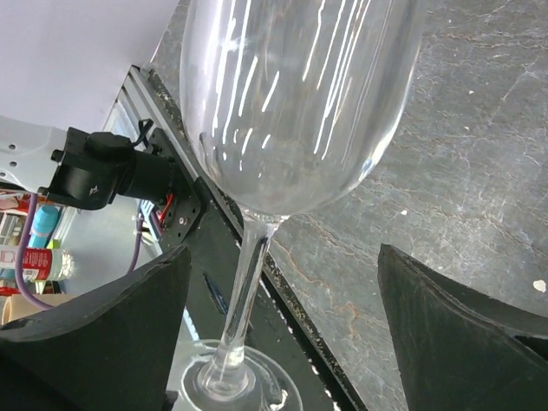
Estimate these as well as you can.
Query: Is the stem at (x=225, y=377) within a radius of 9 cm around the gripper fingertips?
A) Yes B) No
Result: A) Yes
